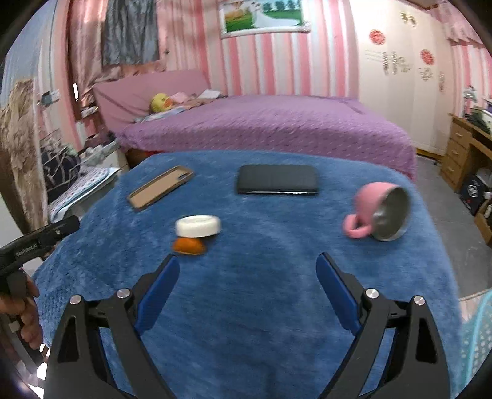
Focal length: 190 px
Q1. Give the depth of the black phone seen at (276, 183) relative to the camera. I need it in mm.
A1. Approximately 336 millimetres.

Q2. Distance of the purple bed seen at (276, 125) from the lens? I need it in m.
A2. It's roughly 0.907 metres from the lens.

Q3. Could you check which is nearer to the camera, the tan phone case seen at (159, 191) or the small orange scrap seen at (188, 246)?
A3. The small orange scrap sits closer.

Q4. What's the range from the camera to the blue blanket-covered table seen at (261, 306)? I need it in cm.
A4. Roughly 17.6 centimetres from the viewpoint.

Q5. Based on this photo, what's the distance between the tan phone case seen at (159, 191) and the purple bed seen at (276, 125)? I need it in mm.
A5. Best guess: 734 millimetres.

